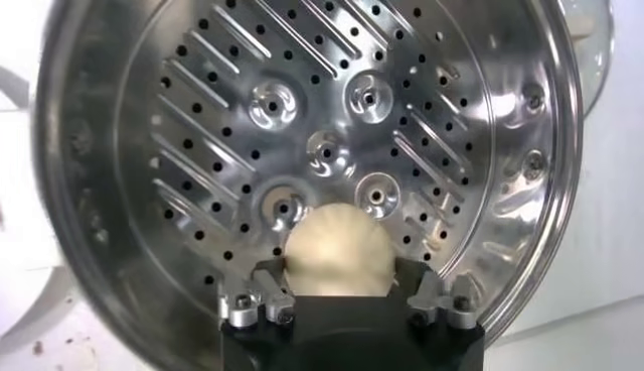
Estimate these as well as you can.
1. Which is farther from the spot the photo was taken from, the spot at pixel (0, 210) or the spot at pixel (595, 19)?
The spot at pixel (595, 19) is farther.
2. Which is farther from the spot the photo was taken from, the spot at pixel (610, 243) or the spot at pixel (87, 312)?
The spot at pixel (610, 243) is farther.
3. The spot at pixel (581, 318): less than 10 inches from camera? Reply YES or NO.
NO
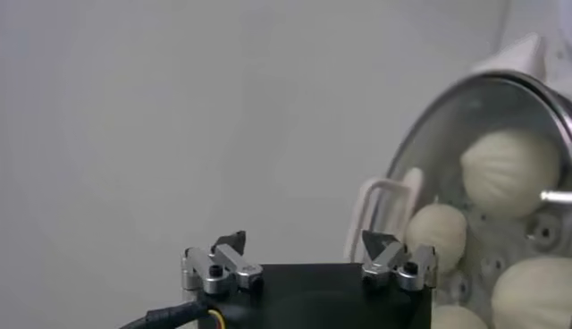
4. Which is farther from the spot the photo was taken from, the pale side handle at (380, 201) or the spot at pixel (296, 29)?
The spot at pixel (296, 29) is farther.
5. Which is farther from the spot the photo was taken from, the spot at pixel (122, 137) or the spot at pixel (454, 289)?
The spot at pixel (122, 137) is farther.
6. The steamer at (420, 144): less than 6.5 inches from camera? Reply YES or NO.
NO
